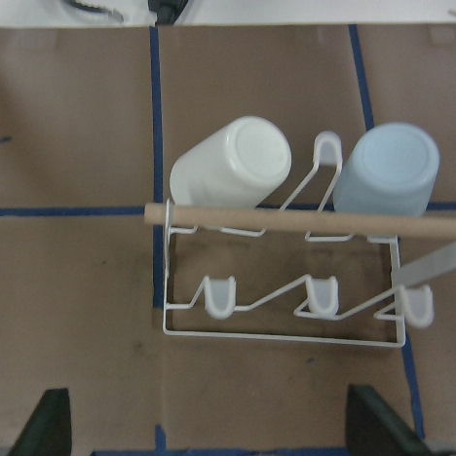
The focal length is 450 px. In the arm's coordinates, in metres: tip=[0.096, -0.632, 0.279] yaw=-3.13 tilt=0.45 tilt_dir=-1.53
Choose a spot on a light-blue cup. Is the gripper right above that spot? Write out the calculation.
Light-blue cup: pixel (388, 175)
Where the gripper would land: (192, 400)
Offset right in the image ≈ 0.141 m
Offset up in the image ≈ 0.146 m
Image right, in the arm's axes = (cos(yaw), sin(yaw)) = (cos(-3.13), sin(-3.13)) = (-1.000, -0.012)
Image up, in the arm's axes = (-sin(yaw), cos(yaw)) = (0.012, -1.000)
Move = offset right · image right + offset up · image up = 0.141 · (-1.000, -0.012) + 0.146 · (0.012, -1.000) = (-0.139, -0.148) m
New position = tip + move = (0.096, -0.632) + (-0.139, -0.148) = (-0.043, -0.780) m
Length of the move = √((-0.139)² + (-0.148)²) = 0.203 m
Lined up (within 0.02 m)? 0.203 ≥ 0.02, so no
